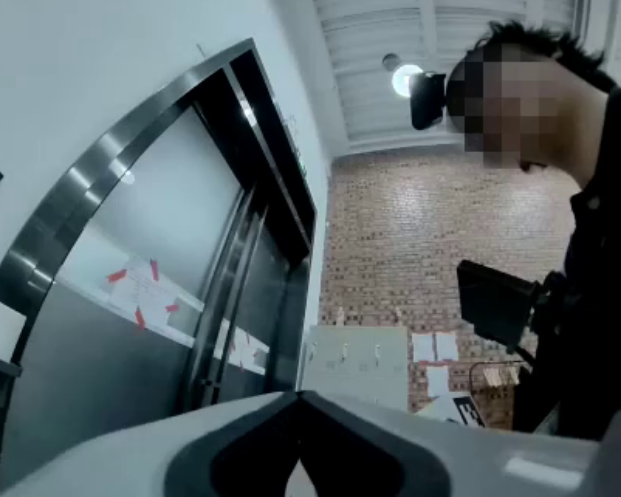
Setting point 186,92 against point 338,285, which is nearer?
point 186,92

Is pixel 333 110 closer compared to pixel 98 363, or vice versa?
pixel 98 363

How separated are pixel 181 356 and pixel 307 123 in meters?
3.830

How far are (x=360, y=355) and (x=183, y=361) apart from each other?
145.1 cm

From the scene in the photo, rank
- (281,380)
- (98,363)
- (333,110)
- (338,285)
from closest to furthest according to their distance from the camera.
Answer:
(98,363)
(281,380)
(338,285)
(333,110)

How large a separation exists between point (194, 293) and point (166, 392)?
1.691 feet

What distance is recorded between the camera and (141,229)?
885 mm

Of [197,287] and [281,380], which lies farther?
[281,380]

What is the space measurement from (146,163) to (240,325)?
3.740ft

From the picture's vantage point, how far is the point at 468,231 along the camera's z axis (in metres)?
2.858

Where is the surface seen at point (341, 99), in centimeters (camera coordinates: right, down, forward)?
(59.8, -286.9, 420.1)

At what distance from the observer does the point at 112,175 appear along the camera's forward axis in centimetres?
75.0

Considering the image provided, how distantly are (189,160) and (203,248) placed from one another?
20.50 inches

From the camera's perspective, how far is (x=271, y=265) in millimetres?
2137

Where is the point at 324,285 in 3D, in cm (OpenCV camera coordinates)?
(17.6, 46.3, 288.9)

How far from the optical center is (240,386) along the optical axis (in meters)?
1.367

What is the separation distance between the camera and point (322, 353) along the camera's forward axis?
1959 mm

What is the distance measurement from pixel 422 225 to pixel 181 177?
117.52 inches

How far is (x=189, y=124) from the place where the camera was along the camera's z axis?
1254 millimetres

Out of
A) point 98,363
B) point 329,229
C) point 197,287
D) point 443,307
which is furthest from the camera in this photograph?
point 329,229

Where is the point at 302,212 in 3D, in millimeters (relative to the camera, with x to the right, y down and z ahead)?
(-93, -437, 2854)

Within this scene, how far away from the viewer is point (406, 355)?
177.1cm

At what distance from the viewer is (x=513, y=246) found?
8.250 ft
